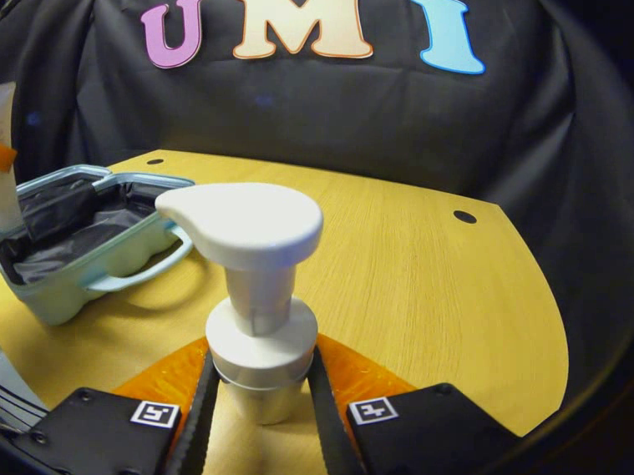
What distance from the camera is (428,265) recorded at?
0.369 metres

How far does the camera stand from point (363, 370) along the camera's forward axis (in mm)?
107

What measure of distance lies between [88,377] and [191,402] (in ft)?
0.654

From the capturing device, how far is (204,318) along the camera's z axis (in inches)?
9.83

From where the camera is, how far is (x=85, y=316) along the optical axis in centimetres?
20.4

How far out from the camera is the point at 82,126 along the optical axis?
0.704m

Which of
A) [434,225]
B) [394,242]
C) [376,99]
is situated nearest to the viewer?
[394,242]

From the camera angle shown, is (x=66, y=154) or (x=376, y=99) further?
(x=66, y=154)

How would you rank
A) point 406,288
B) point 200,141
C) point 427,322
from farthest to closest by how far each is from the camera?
point 200,141, point 406,288, point 427,322

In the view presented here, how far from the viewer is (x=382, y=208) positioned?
0.517m

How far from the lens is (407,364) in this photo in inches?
8.97

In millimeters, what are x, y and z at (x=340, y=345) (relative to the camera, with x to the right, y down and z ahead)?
(15, 65, 132)

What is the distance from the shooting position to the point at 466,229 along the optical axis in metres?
0.477

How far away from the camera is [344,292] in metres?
0.309

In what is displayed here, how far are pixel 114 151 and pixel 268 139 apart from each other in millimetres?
680

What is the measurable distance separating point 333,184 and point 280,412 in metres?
0.533

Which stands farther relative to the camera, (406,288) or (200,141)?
(200,141)

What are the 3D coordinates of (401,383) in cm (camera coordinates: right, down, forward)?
(3.9, 7.0, 9.3)

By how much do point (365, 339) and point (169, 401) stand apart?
21.5 cm

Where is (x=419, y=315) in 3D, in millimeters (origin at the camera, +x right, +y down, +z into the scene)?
(125, 103, 287)

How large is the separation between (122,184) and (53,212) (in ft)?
0.504

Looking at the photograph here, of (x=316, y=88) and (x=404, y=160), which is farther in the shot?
(x=404, y=160)

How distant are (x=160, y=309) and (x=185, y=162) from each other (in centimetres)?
57.1
